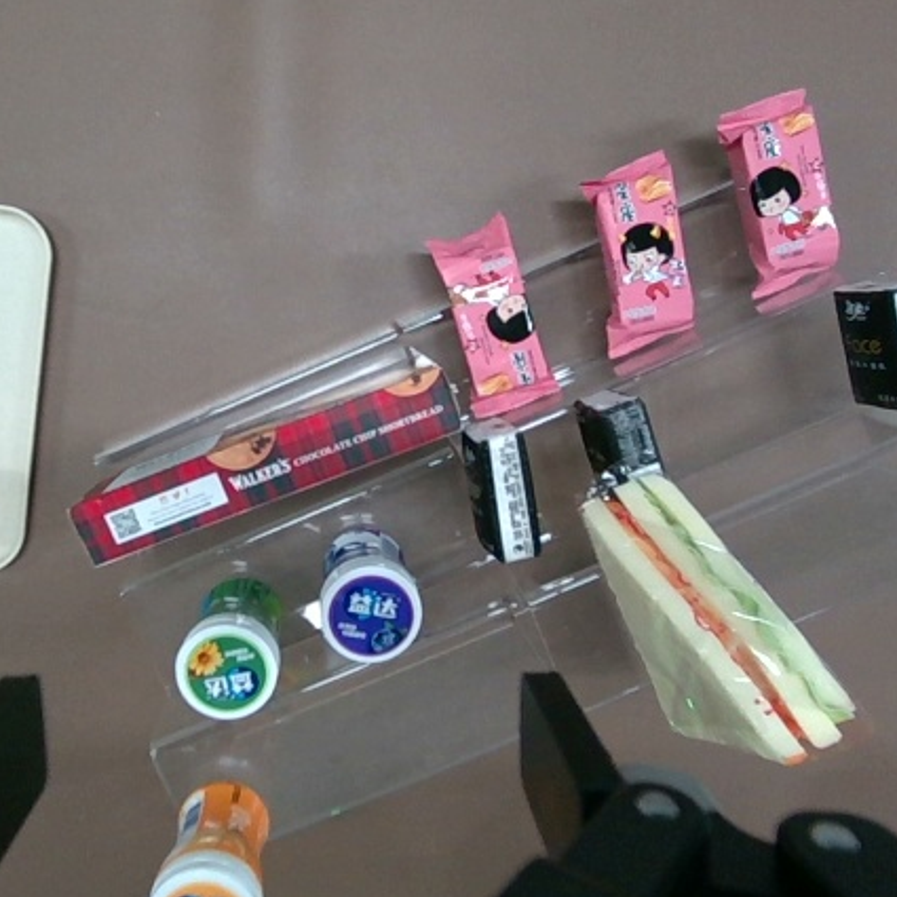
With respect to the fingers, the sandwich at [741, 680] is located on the right.
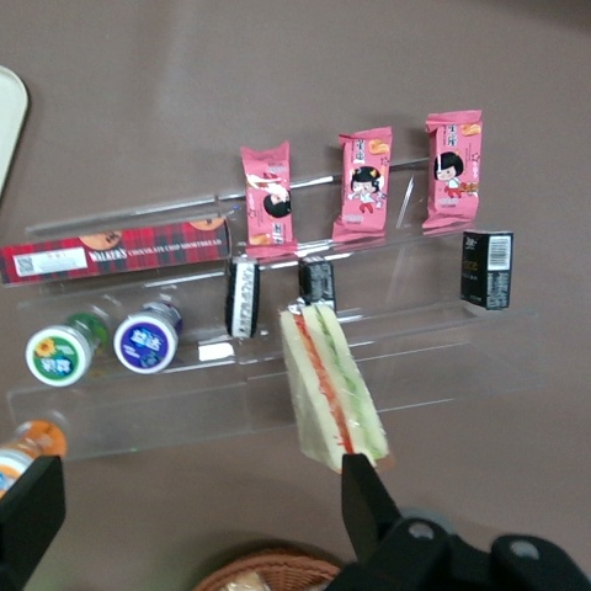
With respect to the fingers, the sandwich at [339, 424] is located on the right.
